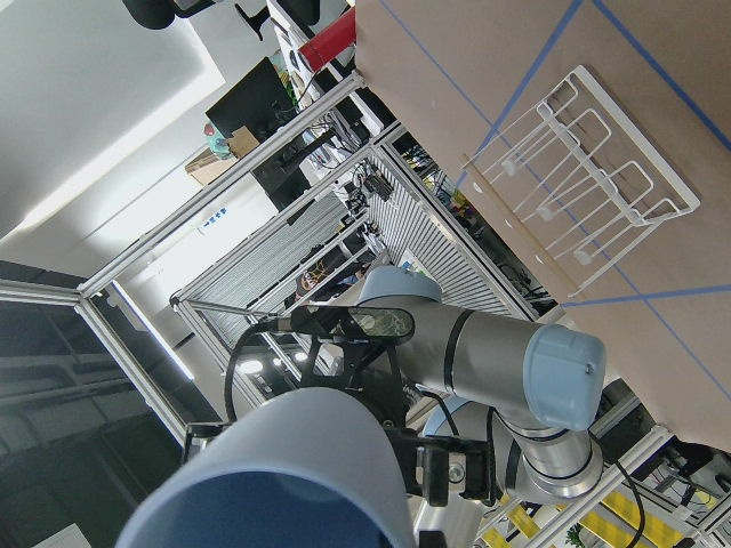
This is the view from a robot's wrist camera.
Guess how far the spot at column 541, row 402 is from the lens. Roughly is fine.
42 centimeters
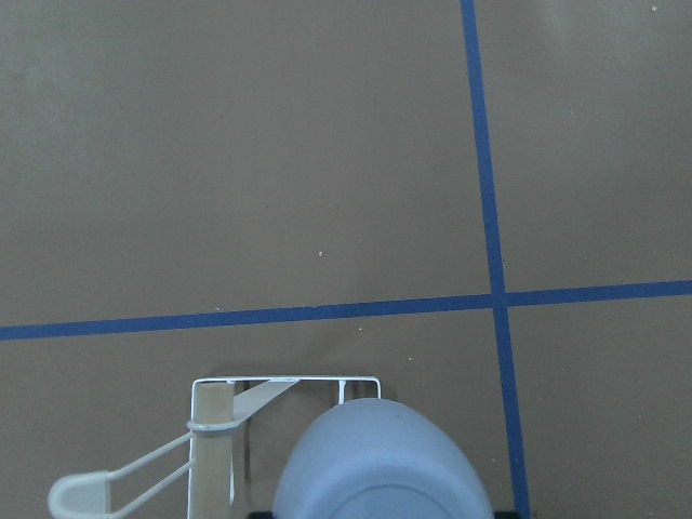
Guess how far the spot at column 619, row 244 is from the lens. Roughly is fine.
36 centimeters
